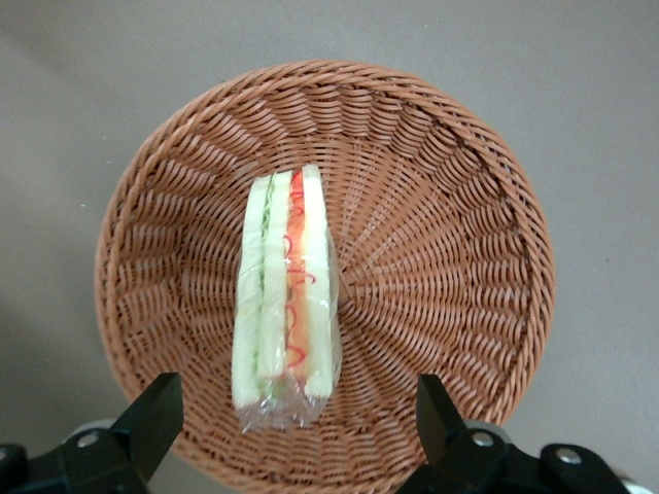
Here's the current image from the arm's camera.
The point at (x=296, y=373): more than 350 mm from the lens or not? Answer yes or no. No
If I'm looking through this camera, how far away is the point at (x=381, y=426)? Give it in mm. The depth is 302 mm.
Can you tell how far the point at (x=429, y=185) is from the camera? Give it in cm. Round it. It's roughly 28 cm from the lens.
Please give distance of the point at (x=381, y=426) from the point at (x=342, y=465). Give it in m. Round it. Roughly 0.04 m.
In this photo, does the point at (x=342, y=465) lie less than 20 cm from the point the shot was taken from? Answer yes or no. No
